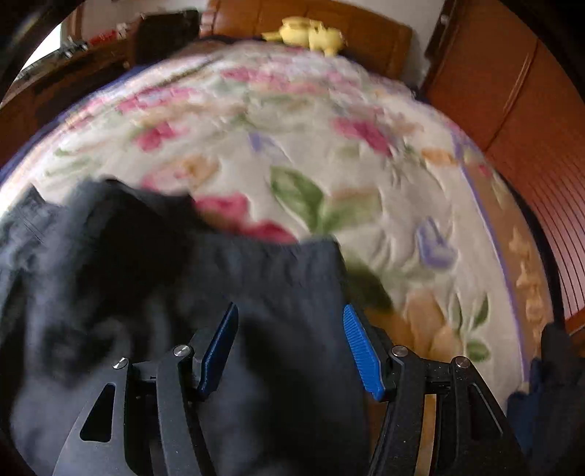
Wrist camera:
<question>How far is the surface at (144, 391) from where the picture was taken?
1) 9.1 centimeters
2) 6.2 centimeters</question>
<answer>2</answer>
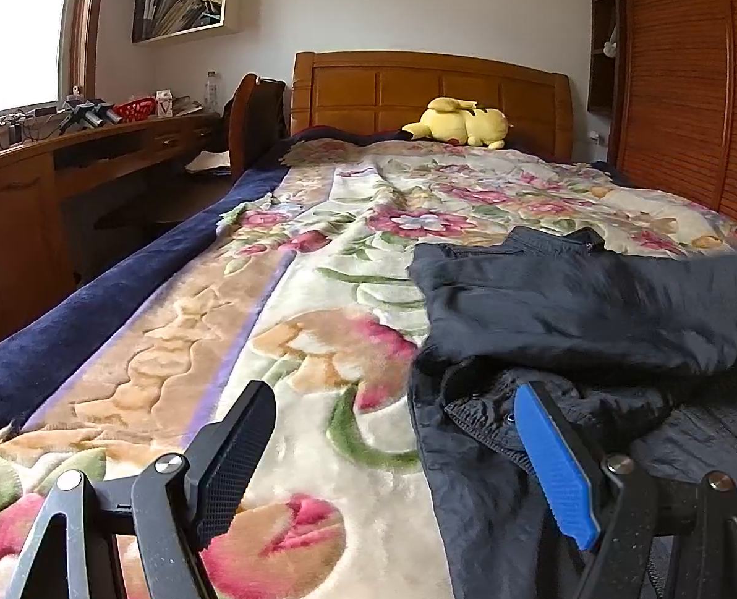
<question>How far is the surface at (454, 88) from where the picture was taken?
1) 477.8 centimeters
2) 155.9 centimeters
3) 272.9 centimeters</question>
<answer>2</answer>
